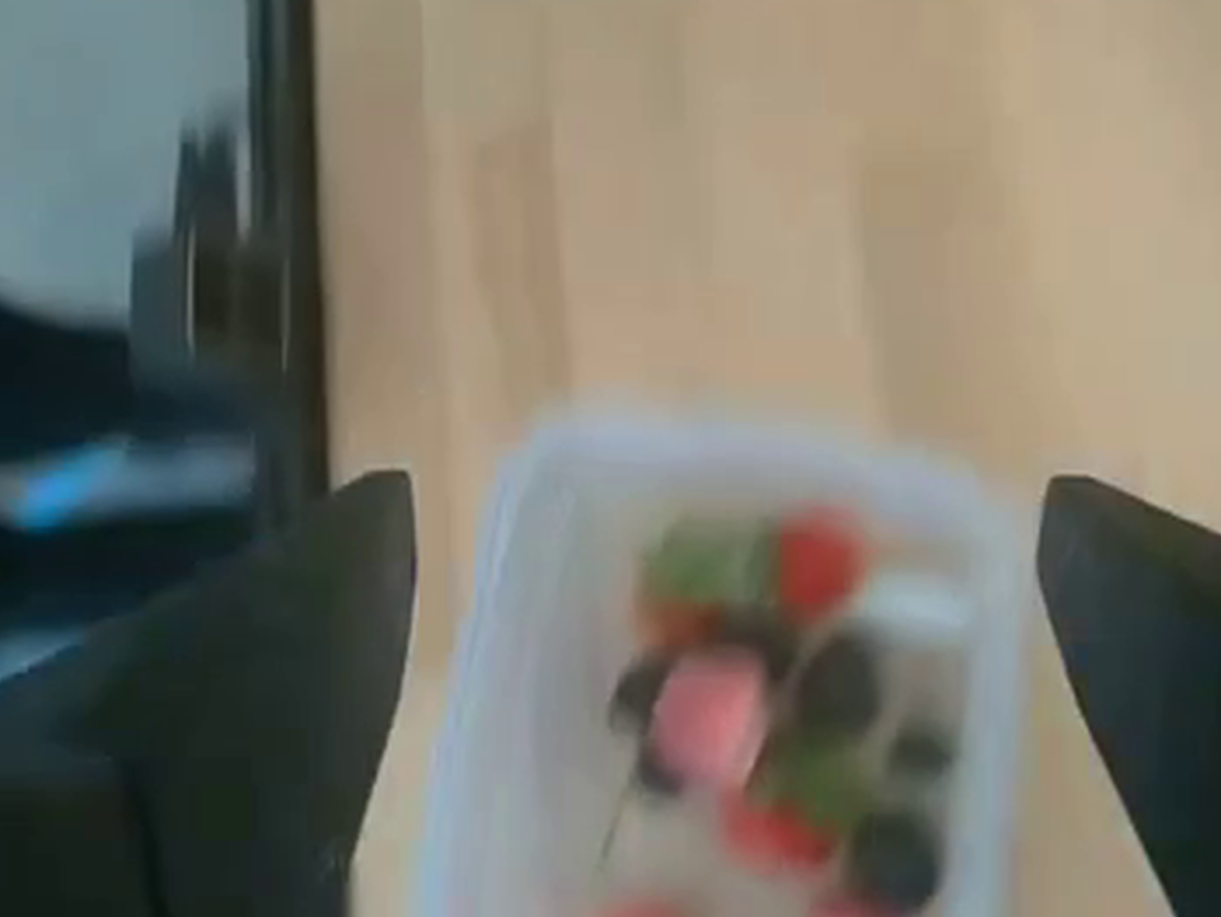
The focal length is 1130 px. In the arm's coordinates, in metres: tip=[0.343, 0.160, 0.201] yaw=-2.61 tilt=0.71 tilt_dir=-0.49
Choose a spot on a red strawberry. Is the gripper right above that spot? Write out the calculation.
Red strawberry: pixel (818, 538)
Where the gripper would land: (1009, 585)
Error right in the image ~ -0.050 m
Error up in the image ~ 0.013 m
Image right, in the arm's axes = (cos(yaw), sin(yaw)) = (cos(-2.61), sin(-2.61)) = (-0.862, -0.507)
Image up, in the arm's axes = (-sin(yaw), cos(yaw)) = (0.507, -0.862)
Move = error right * image right + error up * image up = -0.050 * (-0.862, -0.507) + 0.013 * (0.507, -0.862) = (0.050, 0.014) m
Target = tip + move = (0.343, 0.160) + (0.050, 0.014) = (0.393, 0.174) m
Distance to move = sqrt(0.050**2 + 0.014**2) = 0.052 m
Lined up (within 0.02 m)? 0.052 >= 0.02, so no
